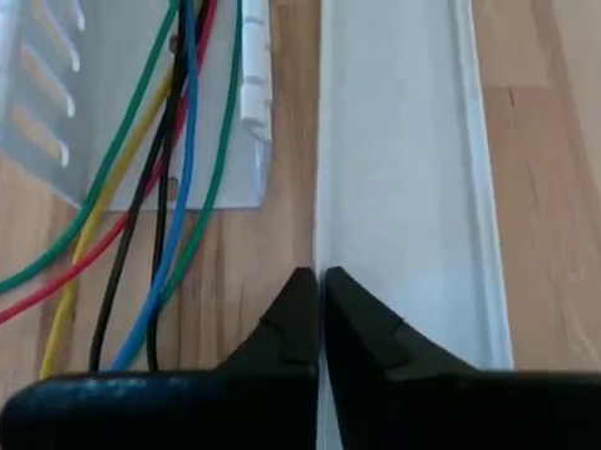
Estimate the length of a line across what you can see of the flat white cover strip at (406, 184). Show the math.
Physical size ≈ 5.0 cm
Edge pixels: (316, 193), (491, 176)
Size in the image = sqrt((491 - 316)^2 + (193 - 176)^2) = 176 px
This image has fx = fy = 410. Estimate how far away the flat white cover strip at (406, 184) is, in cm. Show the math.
Depth = focal length * physical size / size in the image = 410 * 5.0 / 176 = 11.6 cm
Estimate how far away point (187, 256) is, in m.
0.11
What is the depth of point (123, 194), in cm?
11.8
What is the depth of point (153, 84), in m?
0.13
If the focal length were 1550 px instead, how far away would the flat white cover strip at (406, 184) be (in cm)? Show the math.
Depth = focal length * physical size / size in the image = 1550 * 5.0 / 176 = 44.0 cm
